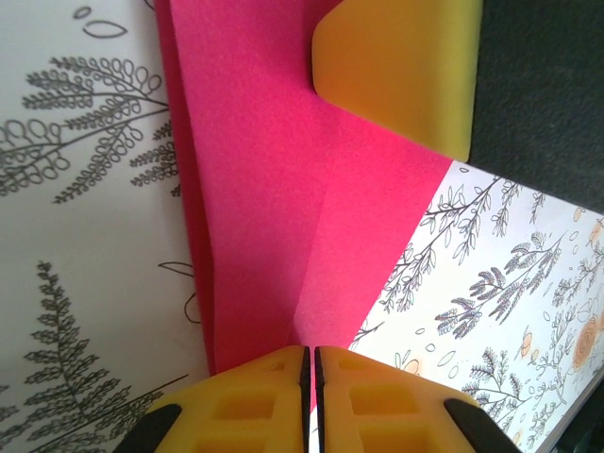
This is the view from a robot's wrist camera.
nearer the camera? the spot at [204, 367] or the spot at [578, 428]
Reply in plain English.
The spot at [204, 367] is closest.
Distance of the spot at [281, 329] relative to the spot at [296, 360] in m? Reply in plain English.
Best guess: 0.013 meters.
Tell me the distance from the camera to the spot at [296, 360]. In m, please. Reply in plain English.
Looks like 0.080 meters.
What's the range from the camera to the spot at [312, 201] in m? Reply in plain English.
I'd estimate 0.090 meters.
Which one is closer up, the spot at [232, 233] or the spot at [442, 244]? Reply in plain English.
The spot at [232, 233] is nearer.
